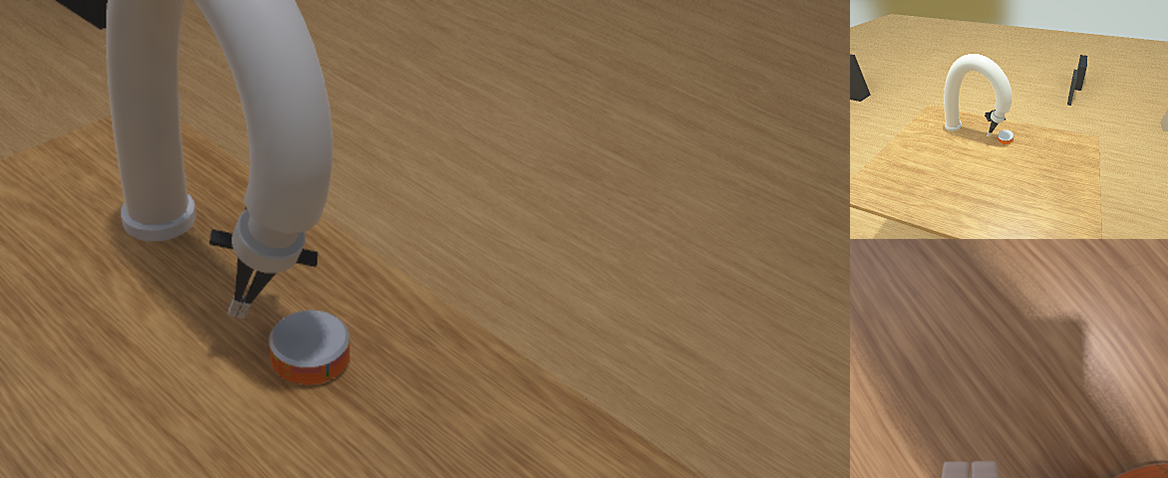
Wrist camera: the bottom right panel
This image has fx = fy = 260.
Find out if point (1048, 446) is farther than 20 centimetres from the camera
no
